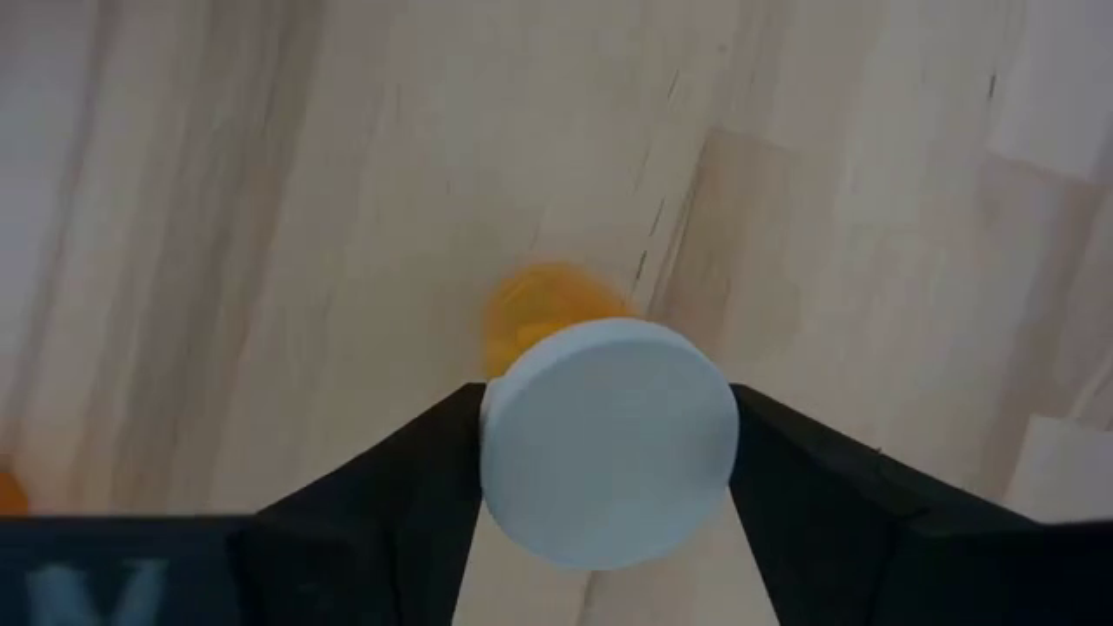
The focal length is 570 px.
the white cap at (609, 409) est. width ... 4.2 cm
